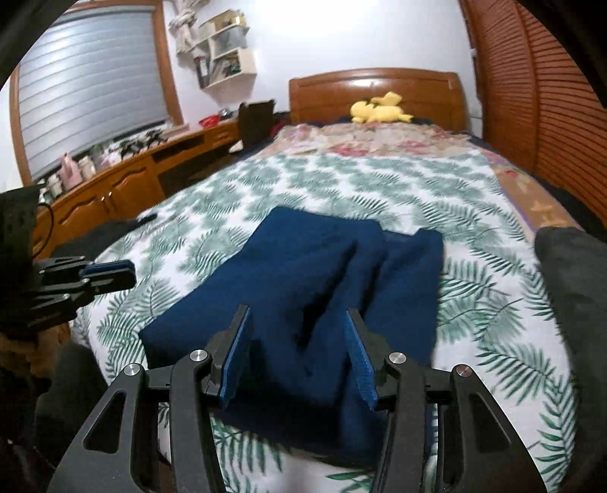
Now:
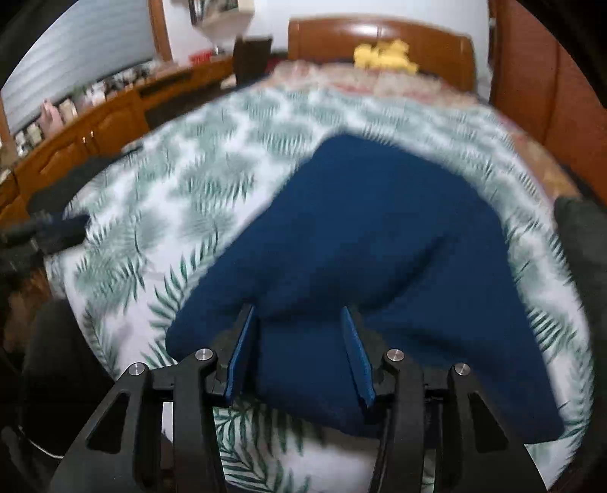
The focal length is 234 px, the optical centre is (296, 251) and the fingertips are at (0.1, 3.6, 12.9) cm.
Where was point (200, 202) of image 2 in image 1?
[204, 276]
